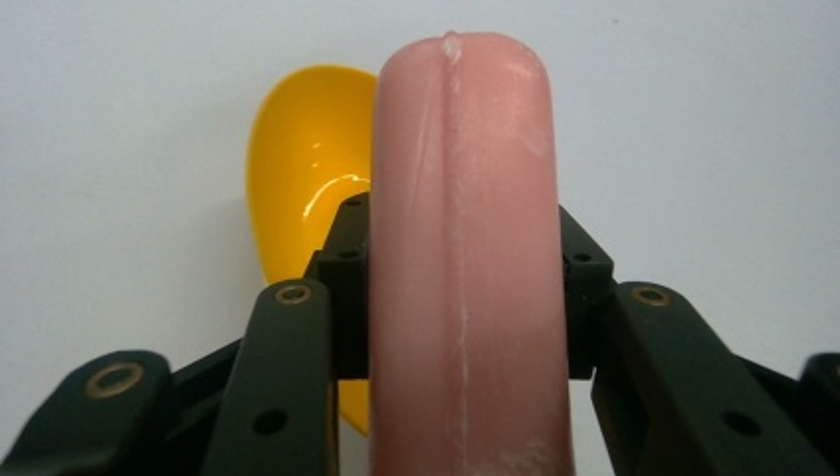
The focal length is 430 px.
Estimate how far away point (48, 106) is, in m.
0.170
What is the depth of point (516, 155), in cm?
7.4
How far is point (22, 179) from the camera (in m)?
0.159
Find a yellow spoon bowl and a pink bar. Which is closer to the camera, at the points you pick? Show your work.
Yellow spoon bowl: pixel (310, 133), depth ~ 14.4 cm
Pink bar: pixel (468, 314), depth ~ 6.8 cm
Comparison: 6.8 < 14.4
Closer: pink bar
